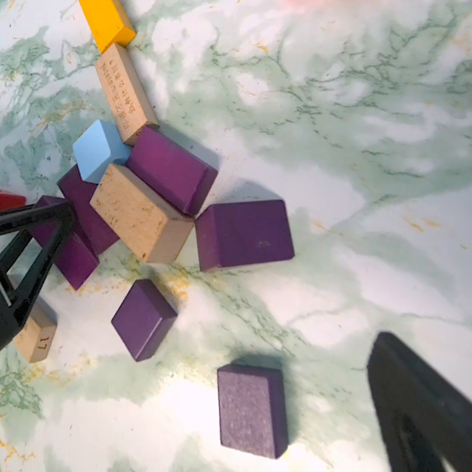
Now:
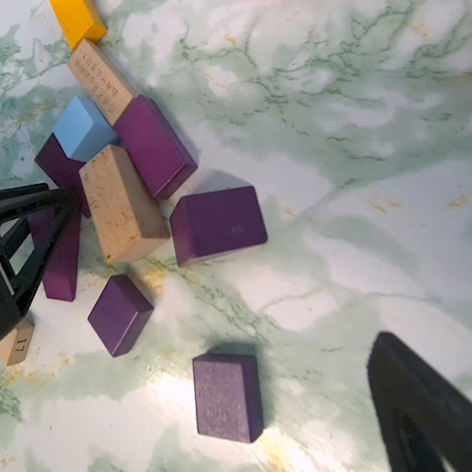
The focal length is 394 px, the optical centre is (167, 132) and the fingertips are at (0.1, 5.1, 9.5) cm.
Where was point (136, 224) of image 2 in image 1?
[156, 233]
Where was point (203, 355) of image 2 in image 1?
[227, 365]
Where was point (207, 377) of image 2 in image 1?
[232, 388]
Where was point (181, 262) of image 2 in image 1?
[206, 270]
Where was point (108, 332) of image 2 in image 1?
[131, 336]
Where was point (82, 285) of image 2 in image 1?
[105, 287]
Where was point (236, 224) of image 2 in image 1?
[263, 237]
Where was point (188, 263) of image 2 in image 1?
[213, 271]
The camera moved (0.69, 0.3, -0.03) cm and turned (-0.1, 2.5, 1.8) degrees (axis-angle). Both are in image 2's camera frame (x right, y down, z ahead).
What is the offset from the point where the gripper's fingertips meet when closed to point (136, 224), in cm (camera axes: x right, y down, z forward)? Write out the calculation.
Match in image 1: (156, 233)
Lens distortion: small
Without the rotation = (156, 233) rotated by (0.1, -2.5, -1.8) degrees = (142, 233)
Parallax in y = 233 - 224 = 9 px, too small to triangulate
Depth ≈ 21.7 cm
Right of the camera ≈ -1.7 cm
Down from the camera ≈ 4.8 cm
Offset = (right, down, depth) - fingertips = (-1.7, 4.8, 21.7) - (0.1, 5.1, 9.5) = (-1.8, -0.3, 12.2) cm
Between the fingers? no
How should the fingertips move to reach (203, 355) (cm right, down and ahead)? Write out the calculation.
Match in image 1: (227, 365)
Lens distortion: small
Without the rotation = (227, 365) rotated by (0.1, -2.5, -1.8) degrees = (217, 361)
Parallax in x = 217 - 203 = 14 px
Pixels from centre = 217 - 167 = 50 px
Depth = (focal length · move right - pixels from centre · move ahead) / parallax = (394 · 0.69 - 50 · (-0.03)) / 14 = (271.86 - (-1.5)) / 14 = 273.36 / 14 = 19.5 cm
Right of the camera ≈ 1.8 cm
Down from the camera ≈ 10.3 cm
Offset = (right, down, depth) - fingertips = (1.8, 10.3, 19.5) - (0.1, 5.1, 9.5) = (1.7, 5.2, 10.0) cm
Between the fingers? no
